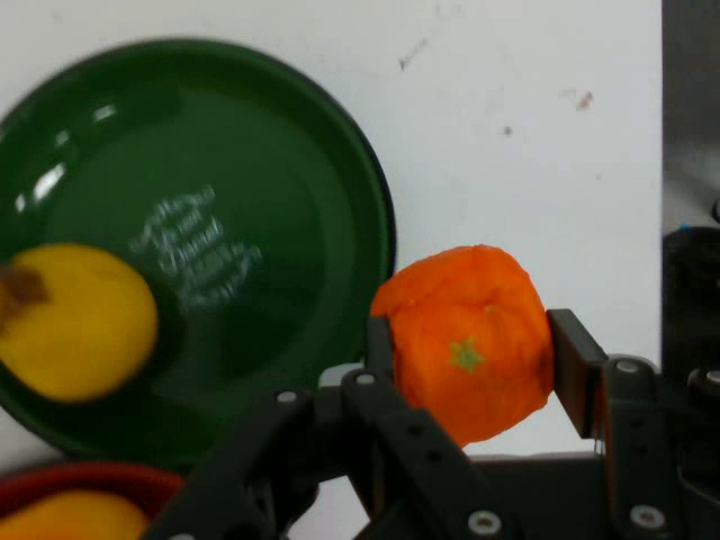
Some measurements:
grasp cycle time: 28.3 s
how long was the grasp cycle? The grasp cycle took 28.3 s.
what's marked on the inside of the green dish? pale, blurry lettering
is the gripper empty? No, it's holding an orange object.
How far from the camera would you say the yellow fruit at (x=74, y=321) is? 12.1 inches
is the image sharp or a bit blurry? It's a bit blurry, with soft edges on most things.
